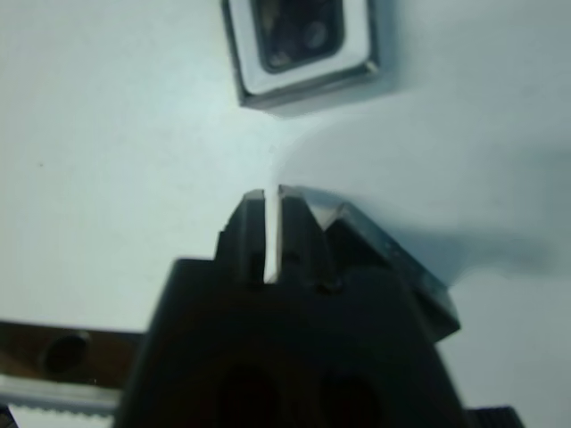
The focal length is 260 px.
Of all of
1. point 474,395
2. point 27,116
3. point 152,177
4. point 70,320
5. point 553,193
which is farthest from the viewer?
point 70,320

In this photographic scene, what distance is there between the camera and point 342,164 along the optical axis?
11.6 cm

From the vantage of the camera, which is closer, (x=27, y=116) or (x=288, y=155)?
(x=288, y=155)

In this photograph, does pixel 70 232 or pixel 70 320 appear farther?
pixel 70 320

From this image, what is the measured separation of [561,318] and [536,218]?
4.4 centimetres

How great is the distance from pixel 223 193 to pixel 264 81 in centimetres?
6.5

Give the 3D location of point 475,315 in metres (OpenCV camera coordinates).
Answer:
(0.086, 0.042, 0.111)

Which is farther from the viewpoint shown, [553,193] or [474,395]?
[474,395]

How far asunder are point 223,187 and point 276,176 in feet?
0.105

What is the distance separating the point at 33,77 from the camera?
0.175m

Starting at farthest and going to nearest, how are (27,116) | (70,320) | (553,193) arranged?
(70,320) → (27,116) → (553,193)

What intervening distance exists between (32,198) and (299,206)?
0.240m

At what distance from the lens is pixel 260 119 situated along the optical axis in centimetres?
12.3

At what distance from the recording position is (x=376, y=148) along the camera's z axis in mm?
109

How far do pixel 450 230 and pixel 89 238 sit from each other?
0.231 meters

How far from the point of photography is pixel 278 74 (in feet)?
0.303

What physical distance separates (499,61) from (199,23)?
124 mm

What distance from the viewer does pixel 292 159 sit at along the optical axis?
123 millimetres

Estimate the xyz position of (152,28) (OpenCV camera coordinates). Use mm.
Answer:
(-62, -96, 134)

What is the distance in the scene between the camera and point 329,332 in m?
0.046

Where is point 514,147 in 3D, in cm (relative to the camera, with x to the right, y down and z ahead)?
(8.6, -2.4, 9.1)

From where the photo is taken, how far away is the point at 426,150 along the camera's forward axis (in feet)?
0.338

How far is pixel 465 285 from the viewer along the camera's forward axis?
109mm
